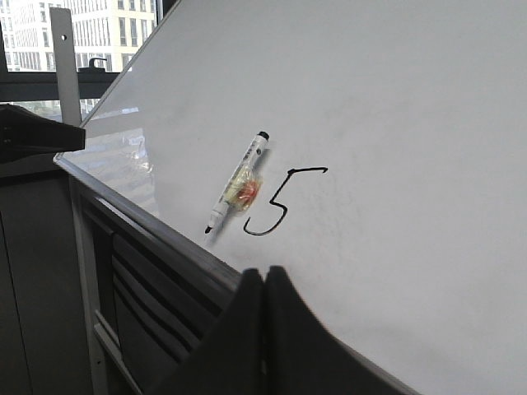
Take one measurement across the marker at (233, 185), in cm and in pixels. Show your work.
Real span ≈ 13.6 cm
Edge pixels: (206, 233), (265, 132)
Span in the image = √((265 − 206)² + (233 − 132)²) = 117 px
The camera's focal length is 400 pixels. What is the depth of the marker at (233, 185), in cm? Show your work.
Distance from the camera = focal length × real span ÷ span in the image = 400 × 13.6 ÷ 117 = 46.5 cm
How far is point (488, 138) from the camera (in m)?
0.32
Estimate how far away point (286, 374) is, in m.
0.07
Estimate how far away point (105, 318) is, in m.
0.92
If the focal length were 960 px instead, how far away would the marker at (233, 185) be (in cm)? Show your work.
Distance from the camera = focal length × real span ÷ span in the image = 960 × 13.6 ÷ 117 = 111.6 cm
